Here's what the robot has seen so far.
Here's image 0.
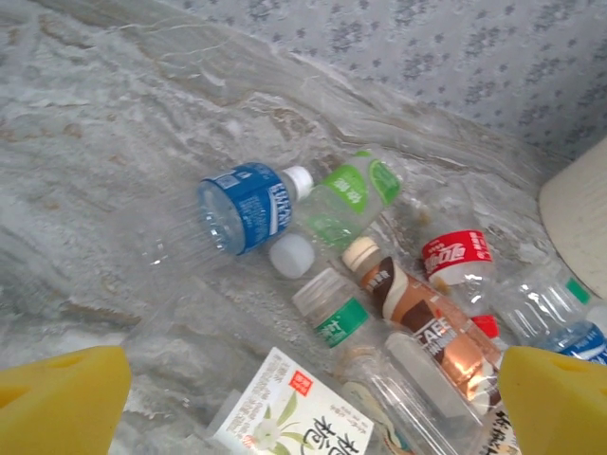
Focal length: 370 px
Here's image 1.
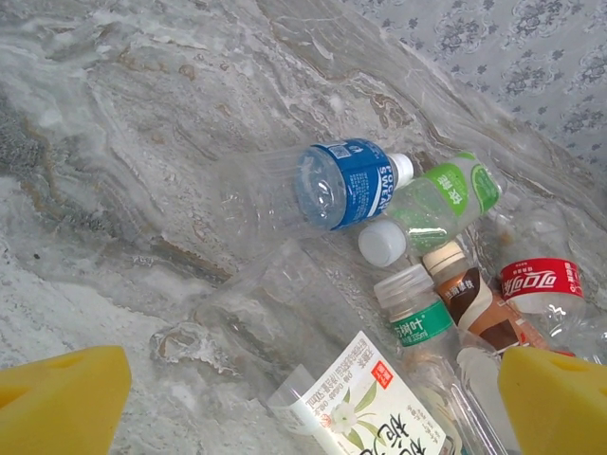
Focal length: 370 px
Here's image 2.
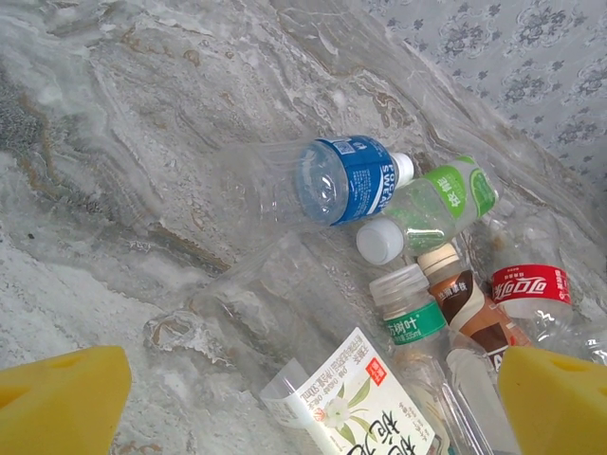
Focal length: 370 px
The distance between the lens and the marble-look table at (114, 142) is 24 cm.
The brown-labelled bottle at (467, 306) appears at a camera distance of 29 cm.
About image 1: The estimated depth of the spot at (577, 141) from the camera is 56 cm.
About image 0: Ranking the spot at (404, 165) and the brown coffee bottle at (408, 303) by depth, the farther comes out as the spot at (404, 165).
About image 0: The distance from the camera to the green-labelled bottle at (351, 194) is 31 cm.
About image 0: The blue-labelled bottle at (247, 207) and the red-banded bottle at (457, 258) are 20 cm apart.
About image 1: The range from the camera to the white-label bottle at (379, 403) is 20 cm.
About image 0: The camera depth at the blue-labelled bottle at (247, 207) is 26 cm.
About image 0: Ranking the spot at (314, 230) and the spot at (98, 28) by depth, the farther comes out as the spot at (98, 28).
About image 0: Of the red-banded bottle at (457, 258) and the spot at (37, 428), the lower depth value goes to the spot at (37, 428).
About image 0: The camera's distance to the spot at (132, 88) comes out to 35 cm.
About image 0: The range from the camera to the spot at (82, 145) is 30 cm.
